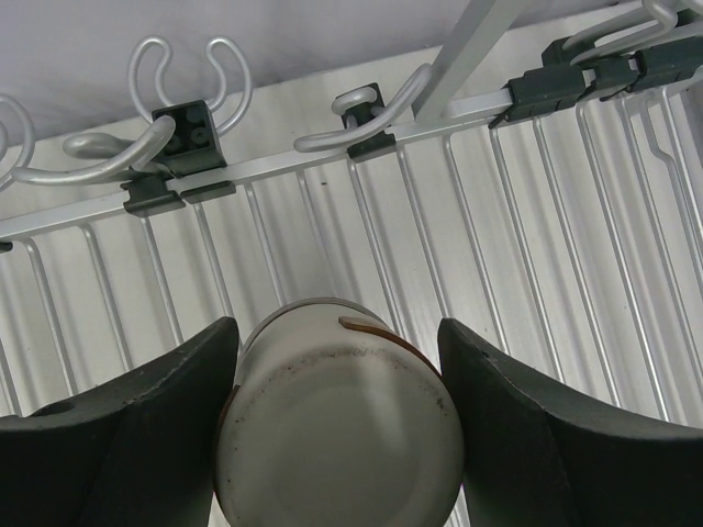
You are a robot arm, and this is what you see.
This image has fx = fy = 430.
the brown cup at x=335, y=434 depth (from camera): 10.6cm.
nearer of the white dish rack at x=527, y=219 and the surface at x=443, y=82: The surface at x=443, y=82.
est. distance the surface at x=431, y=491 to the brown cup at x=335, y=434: 2.9cm.
